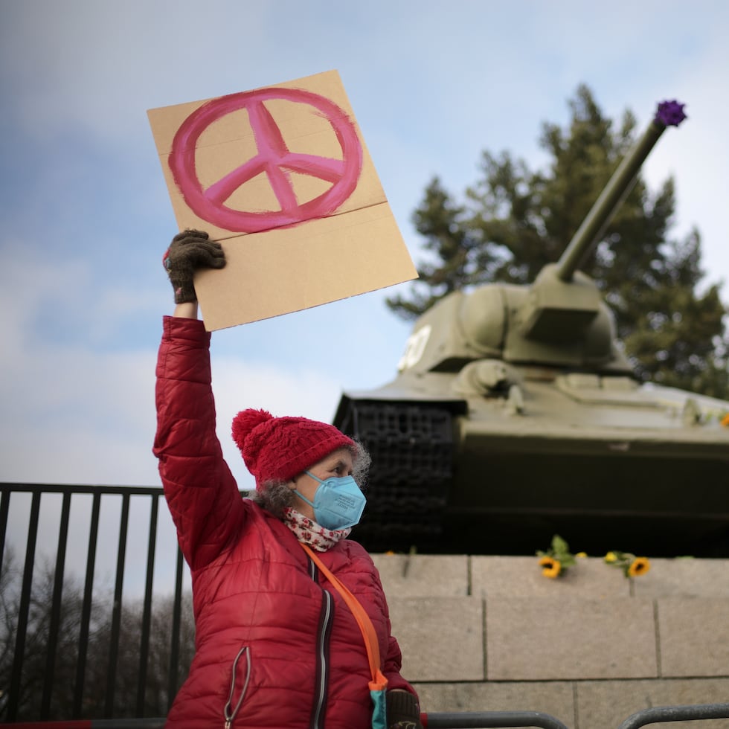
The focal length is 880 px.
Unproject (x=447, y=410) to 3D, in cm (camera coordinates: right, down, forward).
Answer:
(62, 35, 657)

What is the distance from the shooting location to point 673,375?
23250 millimetres

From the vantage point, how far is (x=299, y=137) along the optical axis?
2.59 m

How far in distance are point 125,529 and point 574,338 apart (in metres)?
5.12

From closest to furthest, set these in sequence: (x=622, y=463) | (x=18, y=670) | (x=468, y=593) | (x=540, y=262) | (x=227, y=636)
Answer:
1. (x=227, y=636)
2. (x=18, y=670)
3. (x=468, y=593)
4. (x=622, y=463)
5. (x=540, y=262)

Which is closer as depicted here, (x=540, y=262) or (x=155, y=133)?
(x=155, y=133)

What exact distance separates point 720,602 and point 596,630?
2.60ft

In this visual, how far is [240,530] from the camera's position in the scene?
228 cm

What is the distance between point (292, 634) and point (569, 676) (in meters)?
3.27

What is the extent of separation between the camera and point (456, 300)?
327 inches

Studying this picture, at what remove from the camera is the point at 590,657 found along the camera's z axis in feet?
16.1

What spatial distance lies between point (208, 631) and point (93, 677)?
6.09 feet

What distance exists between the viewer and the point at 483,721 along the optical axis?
8.60 feet

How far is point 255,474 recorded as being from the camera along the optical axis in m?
2.44

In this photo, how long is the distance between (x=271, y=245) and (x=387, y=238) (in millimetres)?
316

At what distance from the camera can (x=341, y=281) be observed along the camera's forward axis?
233 cm

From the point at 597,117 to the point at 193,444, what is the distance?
27504 millimetres

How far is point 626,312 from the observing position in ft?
81.1

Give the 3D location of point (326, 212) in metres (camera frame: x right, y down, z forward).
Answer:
(-0.11, -0.43, 2.45)

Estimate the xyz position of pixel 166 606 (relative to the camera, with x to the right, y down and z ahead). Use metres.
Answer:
(-0.88, 1.07, 3.89)

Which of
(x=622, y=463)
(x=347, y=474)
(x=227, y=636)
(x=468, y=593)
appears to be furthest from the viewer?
(x=622, y=463)

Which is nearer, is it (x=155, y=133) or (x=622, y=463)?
(x=155, y=133)

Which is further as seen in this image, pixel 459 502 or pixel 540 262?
pixel 540 262
